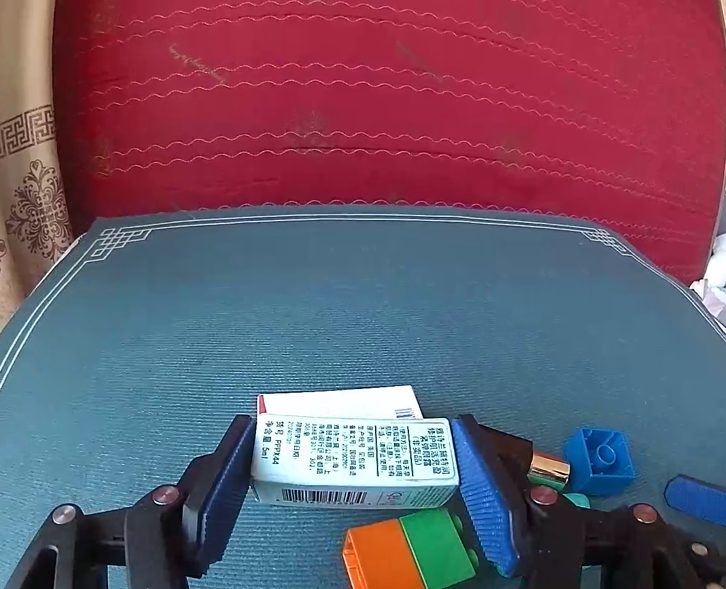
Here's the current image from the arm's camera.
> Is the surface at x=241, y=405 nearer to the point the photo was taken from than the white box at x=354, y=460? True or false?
false
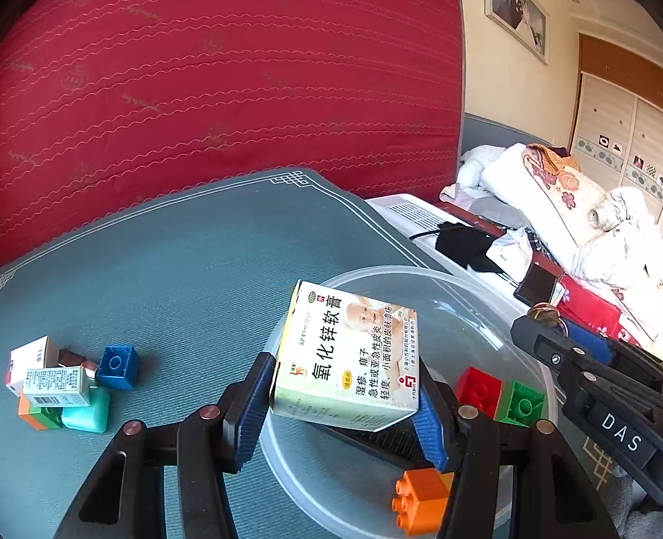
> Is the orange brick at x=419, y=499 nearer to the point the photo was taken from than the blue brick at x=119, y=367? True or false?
true
